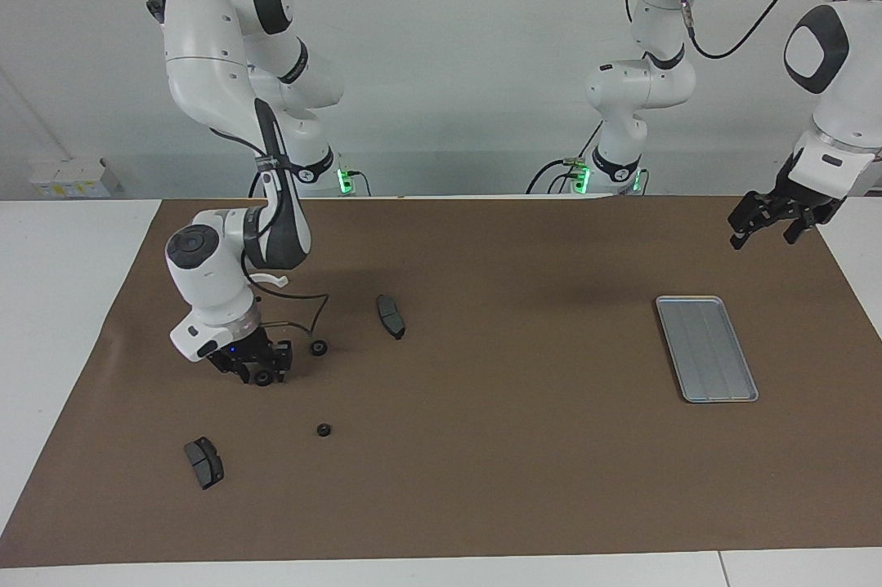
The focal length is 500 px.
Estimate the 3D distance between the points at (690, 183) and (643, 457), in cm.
154.6
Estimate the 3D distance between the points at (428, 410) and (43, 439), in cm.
66.6
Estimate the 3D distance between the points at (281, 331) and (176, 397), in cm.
21.6
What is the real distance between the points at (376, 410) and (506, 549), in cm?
32.4
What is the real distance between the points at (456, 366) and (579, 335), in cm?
25.8
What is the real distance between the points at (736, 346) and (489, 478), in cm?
56.6
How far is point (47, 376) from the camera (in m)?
0.943
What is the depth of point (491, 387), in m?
0.948
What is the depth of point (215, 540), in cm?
78.6
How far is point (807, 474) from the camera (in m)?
0.866
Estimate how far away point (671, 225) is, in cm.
119.9
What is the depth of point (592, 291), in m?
1.088
